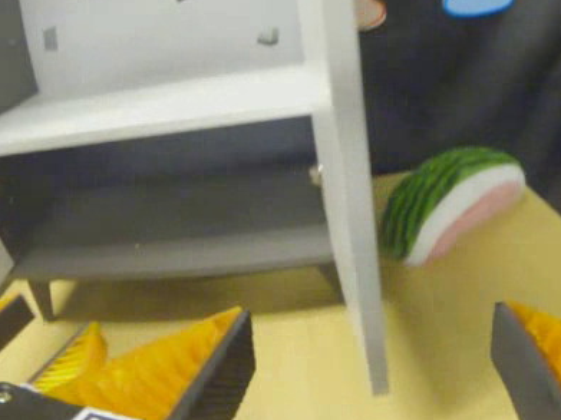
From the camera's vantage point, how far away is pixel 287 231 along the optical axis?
24.76 inches

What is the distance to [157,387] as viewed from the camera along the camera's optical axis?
0.111 metres

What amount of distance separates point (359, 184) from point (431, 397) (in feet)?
1.196

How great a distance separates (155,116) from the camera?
0.477 meters

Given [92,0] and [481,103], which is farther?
[481,103]

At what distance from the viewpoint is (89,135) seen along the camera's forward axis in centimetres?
47.2

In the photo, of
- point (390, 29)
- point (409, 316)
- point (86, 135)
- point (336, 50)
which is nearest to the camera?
point (336, 50)

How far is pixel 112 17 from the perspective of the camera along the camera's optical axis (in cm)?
63.7

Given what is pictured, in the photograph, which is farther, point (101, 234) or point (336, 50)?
point (101, 234)

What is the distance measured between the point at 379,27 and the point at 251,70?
0.858ft

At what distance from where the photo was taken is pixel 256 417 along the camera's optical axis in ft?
1.573

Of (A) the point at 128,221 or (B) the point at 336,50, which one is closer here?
(B) the point at 336,50

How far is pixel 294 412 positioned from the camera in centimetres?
47.9

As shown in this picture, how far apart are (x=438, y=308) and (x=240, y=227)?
300 millimetres

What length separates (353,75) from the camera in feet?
0.659

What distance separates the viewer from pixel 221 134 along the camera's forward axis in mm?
768

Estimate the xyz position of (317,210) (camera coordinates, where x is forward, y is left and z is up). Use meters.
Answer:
(0.656, -0.053, 0.000)

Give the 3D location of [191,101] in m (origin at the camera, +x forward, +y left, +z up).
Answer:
(0.523, 0.109, 0.142)

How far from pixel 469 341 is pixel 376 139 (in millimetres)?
480

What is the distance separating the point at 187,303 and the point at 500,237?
50.3 centimetres

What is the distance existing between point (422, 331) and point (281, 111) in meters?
0.356

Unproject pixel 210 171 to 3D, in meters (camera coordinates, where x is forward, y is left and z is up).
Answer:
(0.812, 0.127, 0.075)

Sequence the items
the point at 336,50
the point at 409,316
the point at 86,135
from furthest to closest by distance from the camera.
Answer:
the point at 409,316 > the point at 86,135 > the point at 336,50
